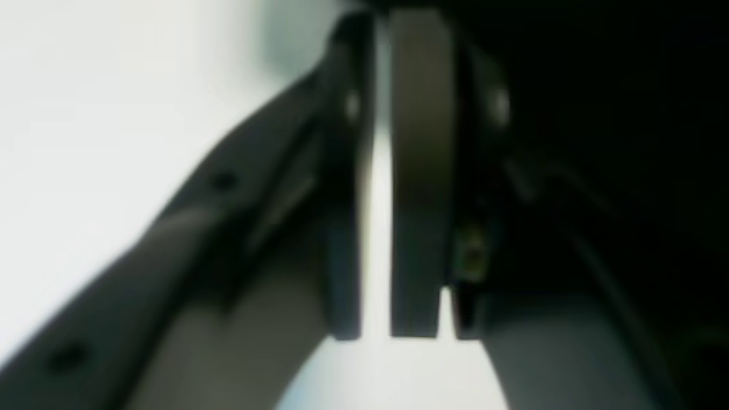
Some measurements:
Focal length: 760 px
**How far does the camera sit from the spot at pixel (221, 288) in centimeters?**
The depth is 7.4 cm.

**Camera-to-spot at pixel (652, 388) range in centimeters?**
About 6.2 cm.

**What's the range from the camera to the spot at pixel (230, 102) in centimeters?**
15.2 cm.

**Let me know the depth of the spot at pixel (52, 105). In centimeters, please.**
15.1 cm or so.

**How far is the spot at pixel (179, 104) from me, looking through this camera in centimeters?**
That's 15.2 cm.

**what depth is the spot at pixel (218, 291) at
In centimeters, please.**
The camera is 7.4 cm from the spot at pixel (218, 291).

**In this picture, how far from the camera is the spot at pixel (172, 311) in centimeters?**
Somewhere near 6.8 cm.

